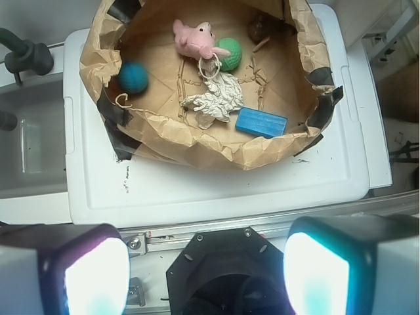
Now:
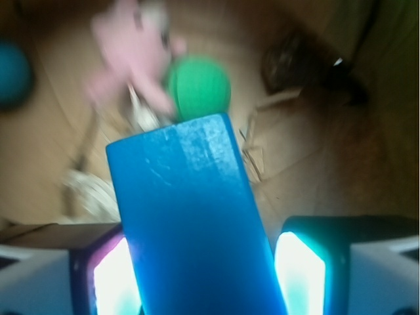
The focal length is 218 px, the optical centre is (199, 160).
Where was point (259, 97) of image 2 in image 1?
[252, 47]
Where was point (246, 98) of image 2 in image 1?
[246, 49]
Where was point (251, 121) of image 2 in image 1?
[253, 58]
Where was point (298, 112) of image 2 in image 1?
[272, 47]
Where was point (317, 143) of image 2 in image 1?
[285, 57]
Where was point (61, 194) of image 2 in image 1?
[181, 121]
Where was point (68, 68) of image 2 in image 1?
[158, 65]
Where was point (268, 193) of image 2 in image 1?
[272, 88]
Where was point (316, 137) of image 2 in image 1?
[284, 55]
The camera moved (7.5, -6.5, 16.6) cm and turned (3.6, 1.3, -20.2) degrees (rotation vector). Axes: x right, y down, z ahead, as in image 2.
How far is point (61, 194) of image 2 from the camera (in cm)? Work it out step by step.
Match in image 1: (181, 121)
Lens distortion: too large to triangulate
Depth by eye ≈ 13.8 cm
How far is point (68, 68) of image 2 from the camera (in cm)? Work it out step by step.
Match in image 1: (158, 65)
Lens distortion: too large to triangulate
Depth by eye ≈ 14.9 cm
